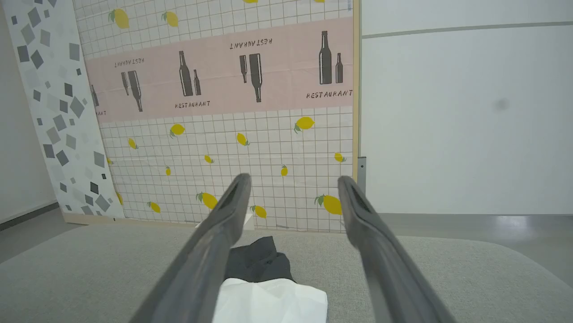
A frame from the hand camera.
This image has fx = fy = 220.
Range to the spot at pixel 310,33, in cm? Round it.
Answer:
81cm
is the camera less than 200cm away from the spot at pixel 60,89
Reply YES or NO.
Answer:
YES
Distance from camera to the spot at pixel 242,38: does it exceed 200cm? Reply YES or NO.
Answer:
NO
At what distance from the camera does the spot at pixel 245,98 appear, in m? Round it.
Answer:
0.93m
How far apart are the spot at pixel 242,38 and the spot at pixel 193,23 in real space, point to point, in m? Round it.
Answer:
0.23m
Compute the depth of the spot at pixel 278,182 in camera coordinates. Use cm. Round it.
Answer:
100cm
